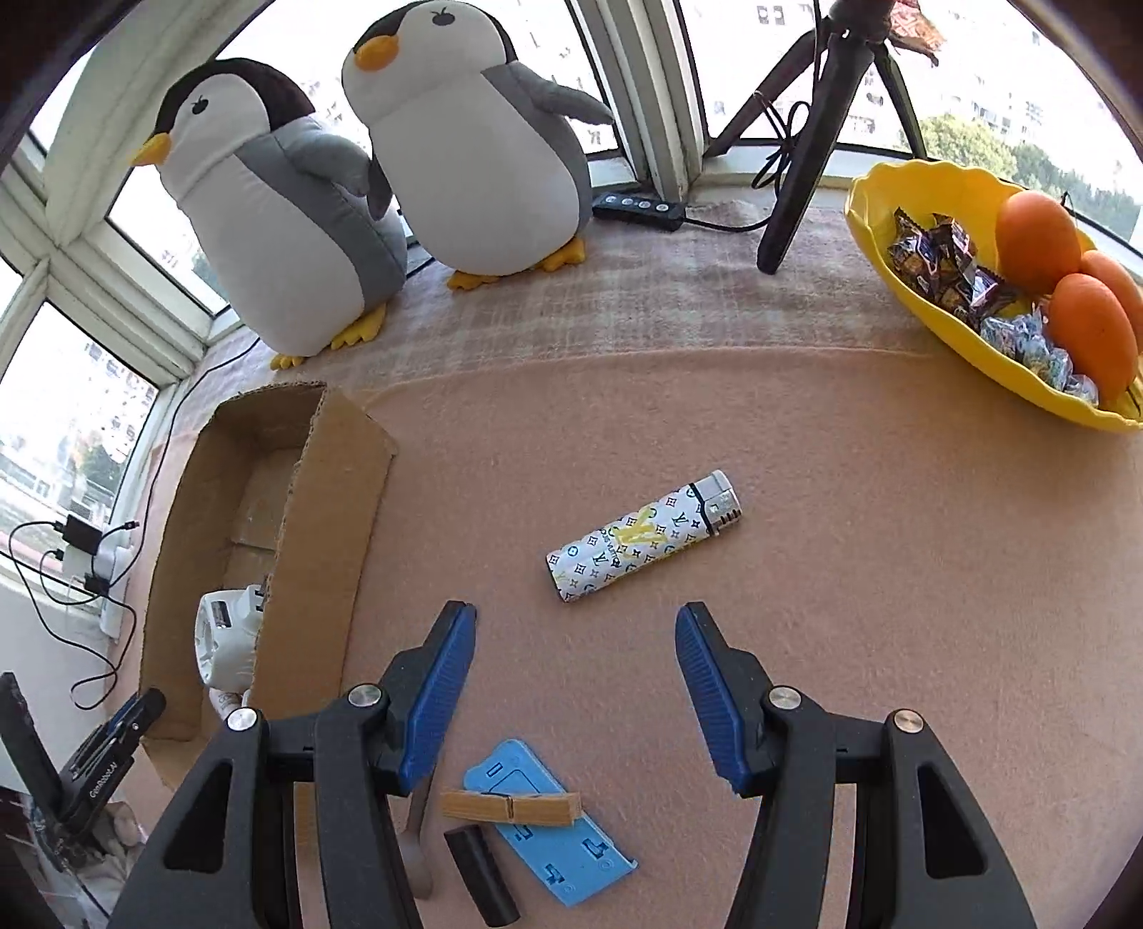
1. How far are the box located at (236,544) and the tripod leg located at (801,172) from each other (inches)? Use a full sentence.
The 3D distance between the box and the tripod leg comes to 17.3 in.
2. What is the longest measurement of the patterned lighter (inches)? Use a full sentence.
Based on the photo, the length of the patterned lighter is estimated at 3.2 in.
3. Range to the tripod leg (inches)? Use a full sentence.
Looking through the camera, the tripod leg is about 6.4 in away.
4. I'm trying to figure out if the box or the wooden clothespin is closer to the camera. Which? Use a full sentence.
Between the box and the wooden clothespin, the lens is nearest to the wooden clothespin.
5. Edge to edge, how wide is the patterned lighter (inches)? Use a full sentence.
A grasp on the patterned lighter requires a jaw opening of about 0.9 in.
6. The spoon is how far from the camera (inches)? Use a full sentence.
The scene depth at the spoon is 5.8 in.
